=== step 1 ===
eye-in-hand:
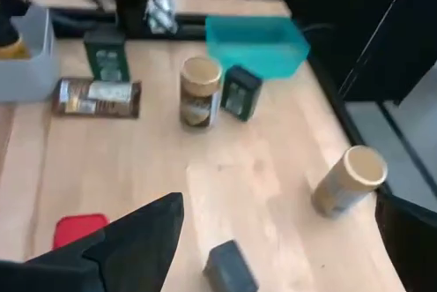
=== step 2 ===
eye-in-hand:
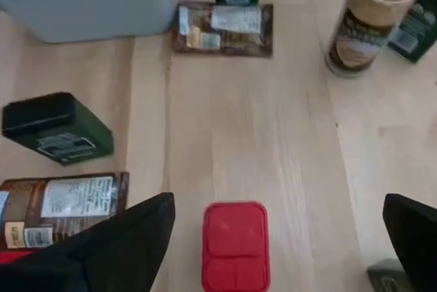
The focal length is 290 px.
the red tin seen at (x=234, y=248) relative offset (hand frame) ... left: 1 in, down: 3 in, forward: 3 in
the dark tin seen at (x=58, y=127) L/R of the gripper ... left
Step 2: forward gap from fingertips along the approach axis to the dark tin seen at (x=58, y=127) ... 5 in
